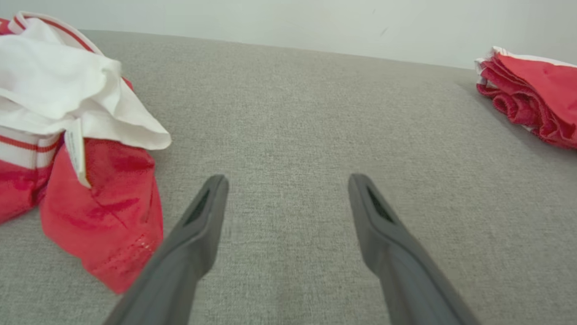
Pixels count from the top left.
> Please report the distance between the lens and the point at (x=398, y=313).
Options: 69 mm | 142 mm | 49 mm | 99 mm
69 mm
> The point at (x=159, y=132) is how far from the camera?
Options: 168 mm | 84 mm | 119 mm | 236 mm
168 mm
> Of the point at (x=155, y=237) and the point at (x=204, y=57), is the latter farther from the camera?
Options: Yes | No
Yes
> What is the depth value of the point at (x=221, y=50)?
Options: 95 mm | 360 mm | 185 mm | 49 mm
360 mm
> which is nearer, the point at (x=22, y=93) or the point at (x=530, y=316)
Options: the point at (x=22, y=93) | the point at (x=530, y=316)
the point at (x=22, y=93)
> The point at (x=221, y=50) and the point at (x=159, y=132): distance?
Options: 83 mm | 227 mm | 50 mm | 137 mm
227 mm
